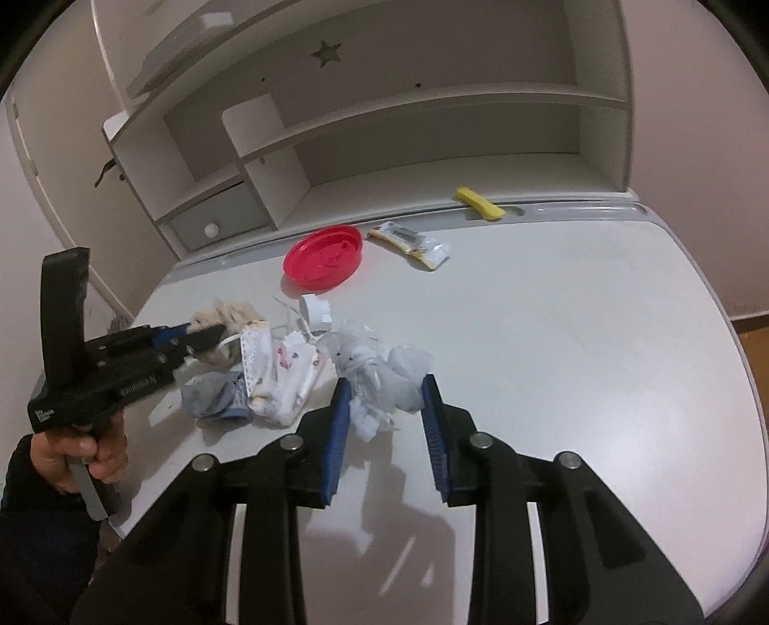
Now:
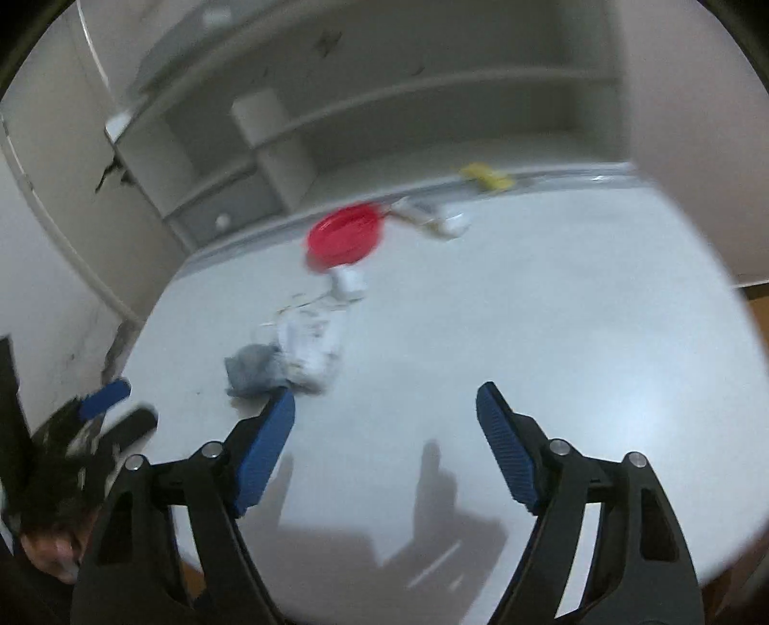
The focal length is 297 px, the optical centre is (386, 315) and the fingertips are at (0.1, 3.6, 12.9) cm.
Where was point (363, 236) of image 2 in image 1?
[340, 262]
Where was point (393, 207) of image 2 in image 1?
[375, 231]
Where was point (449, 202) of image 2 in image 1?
[433, 230]
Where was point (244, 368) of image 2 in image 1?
[198, 397]
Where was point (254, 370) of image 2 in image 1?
[208, 400]
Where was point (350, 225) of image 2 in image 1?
[328, 249]
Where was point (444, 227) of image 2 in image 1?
[425, 257]
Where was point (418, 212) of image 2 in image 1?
[400, 240]
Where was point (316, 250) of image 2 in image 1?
[292, 273]
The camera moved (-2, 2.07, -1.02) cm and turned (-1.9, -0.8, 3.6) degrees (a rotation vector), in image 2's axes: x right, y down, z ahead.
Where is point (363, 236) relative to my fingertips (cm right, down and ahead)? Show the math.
In image 1: (340, 262)
Lens distortion: small
With the camera's turn undone = (340, 262) rotated by (1.9, 0.8, -3.6) degrees = (340, 255)
Parallax in x = 340 - 363 = -23 px
Pixels from centre = 340 - 386 = -46 px
Depth = (focal length * move right - pixels from centre * move ahead) / parallax = (297 * (-2) - (-46) * (-1.02)) / (-23) = (-594 - 46.92) / (-23) = -640.92 / (-23) = 27.9 cm
Right of the camera: about -2.2 cm
Down from the camera: about -7.6 cm
Offset = (right, down, depth) - fingertips = (-2.2, -7.6, 27.9) - (0.1, 3.6, 12.9) = (-2.3, -11.2, 15.0) cm
Would closing now pinch that exact spot? no
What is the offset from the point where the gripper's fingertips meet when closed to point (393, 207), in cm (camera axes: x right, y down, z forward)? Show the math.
In image 1: (375, 231)
Lens distortion: small
With the camera's turn undone = (375, 231) rotated by (1.9, 0.8, -3.6) degrees = (373, 221)
Parallax in x = 373 - 393 = -20 px
Pixels from centre = 373 - 386 = -13 px
Depth = (focal length * move right - pixels from centre * move ahead) / parallax = (297 * (-2) - (-13) * (-1.02)) / (-20) = (-594 - 13.26) / (-20) = -607.26 / (-20) = 30.4 cm
Right of the camera: about 0.8 cm
Down from the camera: about -11.6 cm
Offset = (right, down, depth) - fingertips = (0.8, -11.6, 30.4) - (0.1, 3.6, 12.9) = (0.7, -15.2, 17.5) cm
Would closing now pinch that exact spot? no
